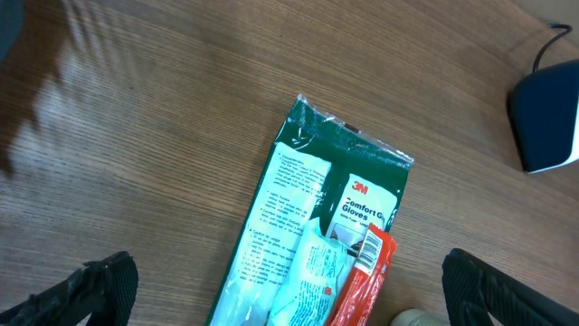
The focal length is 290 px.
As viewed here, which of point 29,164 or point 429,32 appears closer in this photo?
point 29,164

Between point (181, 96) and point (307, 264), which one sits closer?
point (307, 264)

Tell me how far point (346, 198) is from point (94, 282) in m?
0.21

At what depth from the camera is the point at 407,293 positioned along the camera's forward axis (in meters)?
0.29

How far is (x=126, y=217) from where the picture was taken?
0.22m

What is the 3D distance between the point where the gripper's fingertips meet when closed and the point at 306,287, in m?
0.13

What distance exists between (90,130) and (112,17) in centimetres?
9.4

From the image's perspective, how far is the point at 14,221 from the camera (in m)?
0.20

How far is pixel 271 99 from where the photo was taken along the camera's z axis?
269 mm

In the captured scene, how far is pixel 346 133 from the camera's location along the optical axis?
27.4cm

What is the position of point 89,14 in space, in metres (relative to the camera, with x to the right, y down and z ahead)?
(-0.159, -0.118, 0.229)

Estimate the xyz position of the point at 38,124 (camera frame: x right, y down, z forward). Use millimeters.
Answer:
(-181, -28, 208)

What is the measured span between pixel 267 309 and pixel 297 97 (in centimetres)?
18.4

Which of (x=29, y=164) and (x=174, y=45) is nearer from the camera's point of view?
(x=29, y=164)

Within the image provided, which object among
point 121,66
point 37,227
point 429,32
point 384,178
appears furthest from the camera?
point 429,32

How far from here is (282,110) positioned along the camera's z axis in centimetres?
27.1

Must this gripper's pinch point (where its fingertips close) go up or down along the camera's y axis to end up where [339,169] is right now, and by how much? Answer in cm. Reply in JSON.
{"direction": "up", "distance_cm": 2.8}

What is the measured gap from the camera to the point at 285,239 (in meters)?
0.24

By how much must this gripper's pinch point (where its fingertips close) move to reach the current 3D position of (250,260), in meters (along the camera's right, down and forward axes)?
(-0.031, 0.041, 0.133)

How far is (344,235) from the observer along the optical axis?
0.839 ft

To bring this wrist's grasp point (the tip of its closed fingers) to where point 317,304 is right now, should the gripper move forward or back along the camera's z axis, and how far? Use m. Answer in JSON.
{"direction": "forward", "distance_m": 0.119}

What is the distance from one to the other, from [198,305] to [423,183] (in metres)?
0.25

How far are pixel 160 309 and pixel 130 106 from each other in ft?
0.51

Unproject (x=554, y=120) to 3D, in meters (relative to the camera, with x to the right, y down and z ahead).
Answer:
(0.289, -0.047, 0.319)

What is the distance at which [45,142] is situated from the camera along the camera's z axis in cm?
20.8

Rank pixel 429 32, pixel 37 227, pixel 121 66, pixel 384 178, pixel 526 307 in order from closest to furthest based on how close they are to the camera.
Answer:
pixel 526 307
pixel 37 227
pixel 121 66
pixel 384 178
pixel 429 32

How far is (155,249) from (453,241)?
11.63 inches
